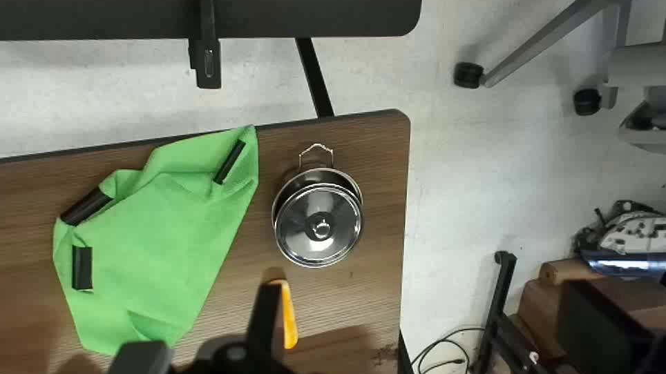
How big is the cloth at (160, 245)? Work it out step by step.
Real size: about 18.3 cm
Edges: (54, 266), (236, 231)
Size in pixels = sqrt((236 - 54)^2 + (266 - 231)^2) = 185 px
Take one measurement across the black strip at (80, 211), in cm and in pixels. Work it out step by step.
Real size: about 4.6 cm
Edges: (66, 223), (103, 194)
Size in pixels = sqrt((103 - 66)^2 + (223 - 194)^2) = 47 px
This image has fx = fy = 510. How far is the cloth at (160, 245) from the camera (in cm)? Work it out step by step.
Depth = focal length * real size / size in pixels = 510 * 18.3 / 185 = 50.4 cm
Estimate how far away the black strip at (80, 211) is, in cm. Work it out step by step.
Depth = focal length * real size / size in pixels = 510 * 4.6 / 47 = 49.9 cm
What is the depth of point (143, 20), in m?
0.436
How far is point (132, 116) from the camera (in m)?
1.058
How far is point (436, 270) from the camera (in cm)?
143.0
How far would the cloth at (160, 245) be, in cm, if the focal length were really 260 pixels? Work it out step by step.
Depth = focal length * real size / size in pixels = 260 * 18.3 / 185 = 25.7 cm
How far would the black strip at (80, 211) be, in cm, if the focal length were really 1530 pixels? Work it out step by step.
Depth = focal length * real size / size in pixels = 1530 * 4.6 / 47 = 149.7 cm
